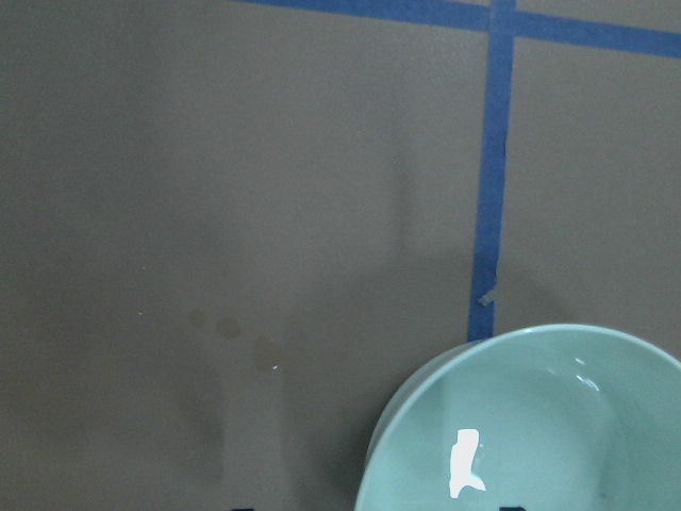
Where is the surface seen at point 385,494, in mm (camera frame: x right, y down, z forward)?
(16, 82, 171)

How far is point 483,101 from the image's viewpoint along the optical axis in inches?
7.22

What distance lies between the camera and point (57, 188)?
169 millimetres

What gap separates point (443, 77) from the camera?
0.182 metres

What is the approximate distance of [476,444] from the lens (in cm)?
17.8

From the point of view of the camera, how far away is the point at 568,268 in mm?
186

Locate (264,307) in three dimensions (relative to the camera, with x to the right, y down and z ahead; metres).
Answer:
(-0.027, 0.018, 0.175)

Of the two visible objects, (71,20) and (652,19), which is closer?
(71,20)

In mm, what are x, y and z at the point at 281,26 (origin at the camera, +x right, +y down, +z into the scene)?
(-21, -83, 177)

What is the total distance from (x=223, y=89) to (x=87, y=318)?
9.2 cm

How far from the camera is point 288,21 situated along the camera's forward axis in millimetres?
177

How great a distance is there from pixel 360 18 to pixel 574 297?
0.428ft

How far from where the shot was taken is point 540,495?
0.180 metres

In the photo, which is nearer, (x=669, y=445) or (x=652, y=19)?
(x=669, y=445)

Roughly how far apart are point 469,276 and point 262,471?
0.102 m

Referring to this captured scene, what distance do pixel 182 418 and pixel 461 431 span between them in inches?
3.89

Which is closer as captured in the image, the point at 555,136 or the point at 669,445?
the point at 669,445

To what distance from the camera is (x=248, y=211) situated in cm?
17.5

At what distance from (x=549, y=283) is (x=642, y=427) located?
5.7cm

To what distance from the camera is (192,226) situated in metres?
0.173

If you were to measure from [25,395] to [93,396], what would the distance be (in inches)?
0.88
